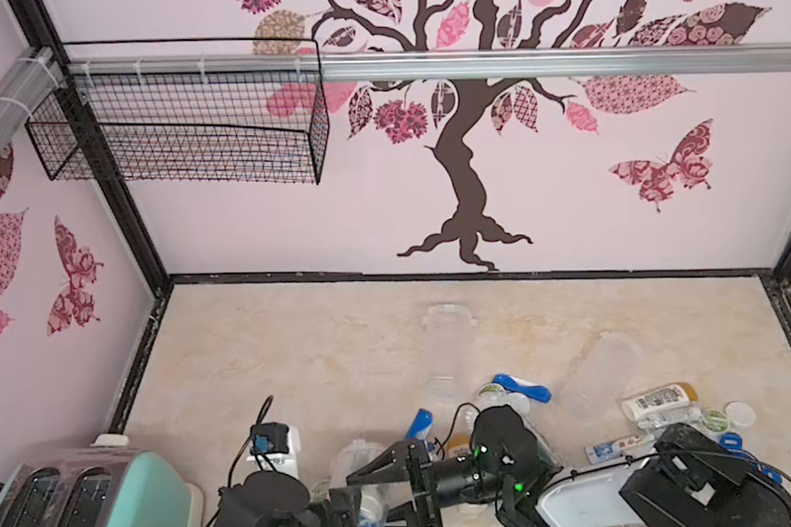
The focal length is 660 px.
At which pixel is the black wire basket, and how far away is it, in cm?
(252, 125), 81.8 cm
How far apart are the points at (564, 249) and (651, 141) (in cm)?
26.1
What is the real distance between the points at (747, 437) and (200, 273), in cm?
102.3
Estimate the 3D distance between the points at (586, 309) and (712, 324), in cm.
22.3
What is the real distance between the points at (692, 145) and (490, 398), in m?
0.54
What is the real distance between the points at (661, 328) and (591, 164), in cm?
31.0
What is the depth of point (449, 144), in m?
1.08
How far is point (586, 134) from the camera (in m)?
1.07
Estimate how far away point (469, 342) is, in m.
1.12
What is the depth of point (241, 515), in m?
0.52
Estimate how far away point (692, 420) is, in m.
1.02
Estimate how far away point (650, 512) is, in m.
0.55
